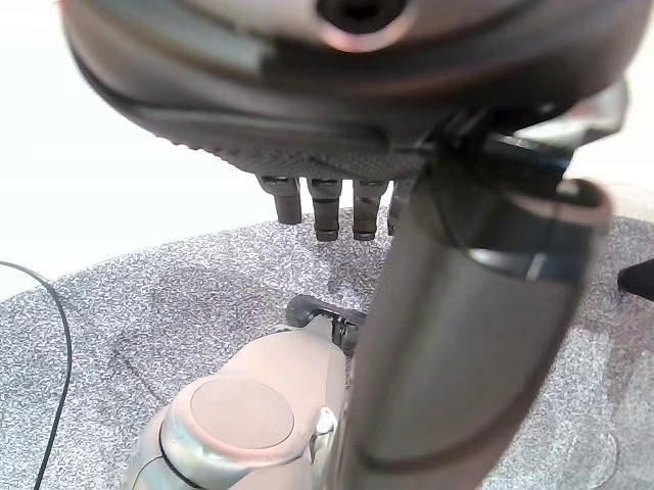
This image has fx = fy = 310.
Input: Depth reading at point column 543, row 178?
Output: roughly 80 millimetres
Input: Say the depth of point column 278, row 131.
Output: roughly 97 millimetres
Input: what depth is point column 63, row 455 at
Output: roughly 456 millimetres
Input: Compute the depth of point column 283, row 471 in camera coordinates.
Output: roughly 152 millimetres
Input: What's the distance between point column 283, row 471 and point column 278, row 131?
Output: roughly 155 millimetres
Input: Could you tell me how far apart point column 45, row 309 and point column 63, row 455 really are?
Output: roughly 220 millimetres
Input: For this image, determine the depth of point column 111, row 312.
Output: roughly 470 millimetres
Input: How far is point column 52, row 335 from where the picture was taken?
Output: roughly 460 millimetres
